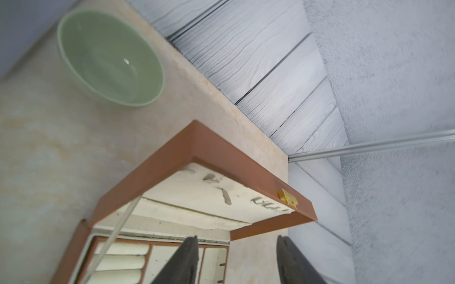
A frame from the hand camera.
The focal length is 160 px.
depth of the green bowl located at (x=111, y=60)
[A] 23 cm
[B] 13 cm
[C] 7 cm
=> [A]
What vertical offset, in the gripper frame, lies between the green bowl and the gripper's approach axis?
[A] 9 cm up
[B] 9 cm down
=> [A]
